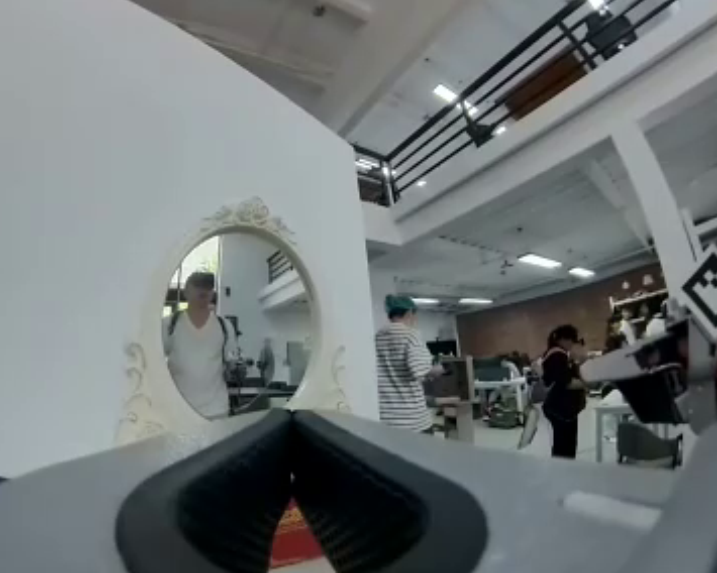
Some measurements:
Work out how far the spot at column 483, row 190 is from the camera's viewpoint. Use feet. Roughly is fine. Answer: 9 ft.
How far back from the lens is the spot at column 259, row 237 (feet)? Roughly is fine. Answer: 3 ft.
Looking at this photo, is the spot at column 166, row 57 or the spot at column 516, row 396 farther from where the picture was taken? Answer: The spot at column 516, row 396.
Is it the case that the spot at column 455, row 202 lies farther from the camera than the spot at column 364, row 13? Reply YES or NO. Answer: NO.
distance camera the spot at column 283, row 166
Use feet. Roughly is fine. Answer: 3 ft.
Could you work out the distance between the spot at column 364, row 13 and the spot at column 455, row 202 (feet)? Roughly is fine. Answer: 11 ft.
